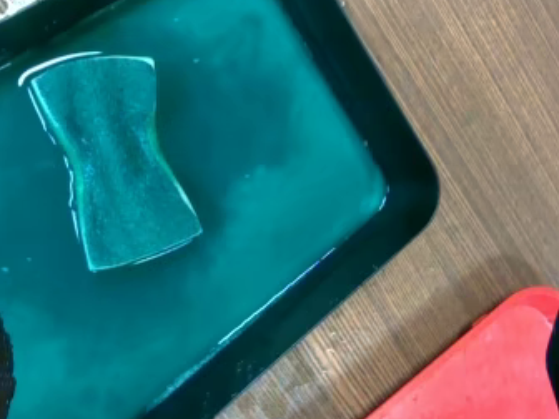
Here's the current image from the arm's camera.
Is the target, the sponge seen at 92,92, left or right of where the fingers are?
Confirmed: left.

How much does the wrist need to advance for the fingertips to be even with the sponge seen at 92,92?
About 14.8 cm along the axis.

